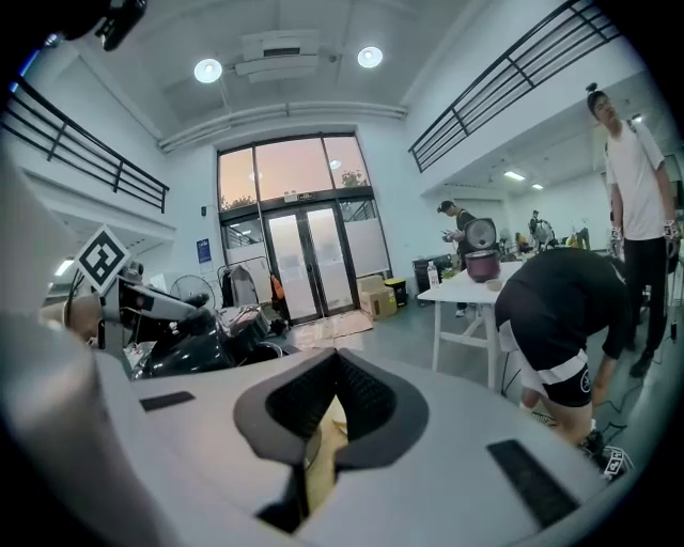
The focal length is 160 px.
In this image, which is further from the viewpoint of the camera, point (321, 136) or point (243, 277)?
point (321, 136)

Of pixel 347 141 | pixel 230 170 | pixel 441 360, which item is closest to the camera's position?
pixel 441 360

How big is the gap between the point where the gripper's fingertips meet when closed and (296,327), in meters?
3.269

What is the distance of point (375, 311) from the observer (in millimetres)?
2652

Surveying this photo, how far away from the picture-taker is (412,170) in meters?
3.454

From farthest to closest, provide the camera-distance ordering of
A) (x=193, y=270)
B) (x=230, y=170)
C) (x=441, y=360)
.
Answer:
(x=230, y=170)
(x=193, y=270)
(x=441, y=360)

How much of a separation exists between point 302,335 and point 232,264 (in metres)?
1.995

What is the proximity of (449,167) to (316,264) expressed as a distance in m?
3.391

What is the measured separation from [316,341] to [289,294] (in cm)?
128.5

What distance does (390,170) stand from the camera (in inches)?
132.13

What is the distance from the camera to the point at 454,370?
105.9 centimetres

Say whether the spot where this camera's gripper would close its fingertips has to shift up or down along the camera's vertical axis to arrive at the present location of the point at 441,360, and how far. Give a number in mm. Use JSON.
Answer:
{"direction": "down", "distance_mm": 793}

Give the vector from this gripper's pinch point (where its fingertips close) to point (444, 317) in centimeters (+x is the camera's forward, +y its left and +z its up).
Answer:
(196.2, -151.4, -64.6)

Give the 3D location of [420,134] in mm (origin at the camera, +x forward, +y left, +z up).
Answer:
(2946, -1913, 3263)

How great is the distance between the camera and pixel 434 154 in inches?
111.76

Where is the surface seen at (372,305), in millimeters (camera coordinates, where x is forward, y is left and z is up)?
(2644, -533, -588)

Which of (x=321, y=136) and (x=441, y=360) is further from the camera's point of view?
(x=321, y=136)

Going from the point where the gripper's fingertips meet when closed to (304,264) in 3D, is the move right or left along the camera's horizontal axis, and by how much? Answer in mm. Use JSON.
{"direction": "left", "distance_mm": 747}

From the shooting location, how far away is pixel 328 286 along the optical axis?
11.004 ft

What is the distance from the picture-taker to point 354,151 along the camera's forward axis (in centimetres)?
351.4

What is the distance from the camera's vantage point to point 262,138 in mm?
2992

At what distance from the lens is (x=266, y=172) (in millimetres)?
3127

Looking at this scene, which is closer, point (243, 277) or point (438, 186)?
point (243, 277)

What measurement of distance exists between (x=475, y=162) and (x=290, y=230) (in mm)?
3796

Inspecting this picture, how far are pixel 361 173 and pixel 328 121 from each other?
1555 mm

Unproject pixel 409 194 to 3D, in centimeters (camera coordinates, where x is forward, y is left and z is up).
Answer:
(343.4, -163.0, 177.3)

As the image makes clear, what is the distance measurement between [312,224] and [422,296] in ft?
9.068
